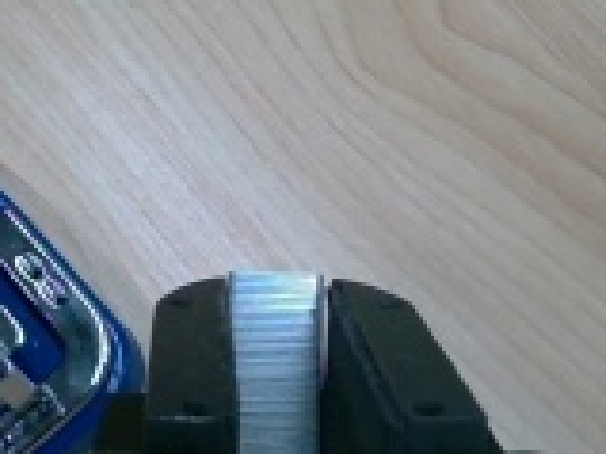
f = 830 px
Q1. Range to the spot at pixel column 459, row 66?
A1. The distance between the lens and the spot at pixel column 459, row 66 is 0.214 m.

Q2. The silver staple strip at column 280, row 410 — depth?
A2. Seen from the camera, the silver staple strip at column 280, row 410 lies at a depth of 0.095 m.

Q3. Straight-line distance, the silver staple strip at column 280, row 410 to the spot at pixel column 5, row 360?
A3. Between the silver staple strip at column 280, row 410 and the spot at pixel column 5, row 360, the distance is 0.083 m.

